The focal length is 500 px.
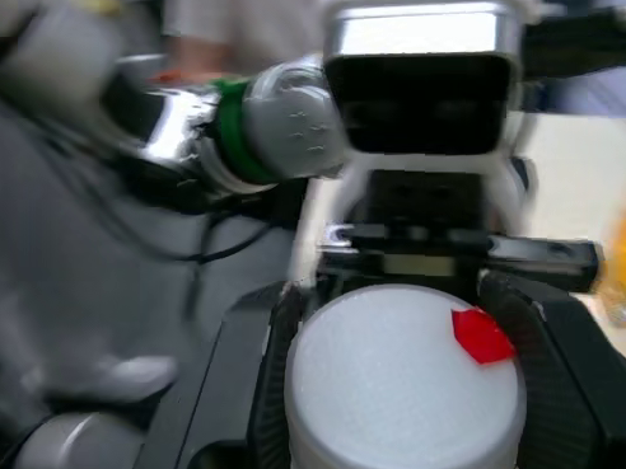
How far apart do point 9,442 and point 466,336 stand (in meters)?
0.405

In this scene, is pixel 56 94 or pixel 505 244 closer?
pixel 505 244

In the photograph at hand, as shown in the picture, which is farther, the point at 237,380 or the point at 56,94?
the point at 56,94

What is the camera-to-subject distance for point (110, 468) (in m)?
0.391

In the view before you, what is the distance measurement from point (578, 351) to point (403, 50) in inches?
2.42

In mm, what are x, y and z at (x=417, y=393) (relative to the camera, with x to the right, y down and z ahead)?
(15, 23, 71)

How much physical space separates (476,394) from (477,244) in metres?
0.055

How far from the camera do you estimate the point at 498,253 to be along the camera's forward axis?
119mm

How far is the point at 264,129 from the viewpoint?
26.2 centimetres

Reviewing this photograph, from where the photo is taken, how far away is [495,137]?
0.388 feet

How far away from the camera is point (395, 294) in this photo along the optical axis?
89 mm

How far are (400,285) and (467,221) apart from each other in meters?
0.044

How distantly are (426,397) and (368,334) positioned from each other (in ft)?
0.048

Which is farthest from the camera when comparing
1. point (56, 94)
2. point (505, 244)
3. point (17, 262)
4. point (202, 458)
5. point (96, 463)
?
point (17, 262)

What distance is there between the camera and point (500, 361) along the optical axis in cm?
7.5

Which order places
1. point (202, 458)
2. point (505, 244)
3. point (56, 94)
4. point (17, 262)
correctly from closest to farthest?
point (202, 458) < point (505, 244) < point (56, 94) < point (17, 262)

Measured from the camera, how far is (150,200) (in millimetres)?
322

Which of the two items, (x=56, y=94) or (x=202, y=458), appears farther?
(x=56, y=94)

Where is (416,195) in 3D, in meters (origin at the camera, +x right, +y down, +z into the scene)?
(0.028, -0.011, 0.133)

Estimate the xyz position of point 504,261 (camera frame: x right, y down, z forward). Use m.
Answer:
(0.047, 0.006, 0.119)

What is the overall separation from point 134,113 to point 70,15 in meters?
0.058

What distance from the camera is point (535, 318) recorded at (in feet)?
0.242

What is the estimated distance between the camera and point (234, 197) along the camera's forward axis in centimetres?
31.7
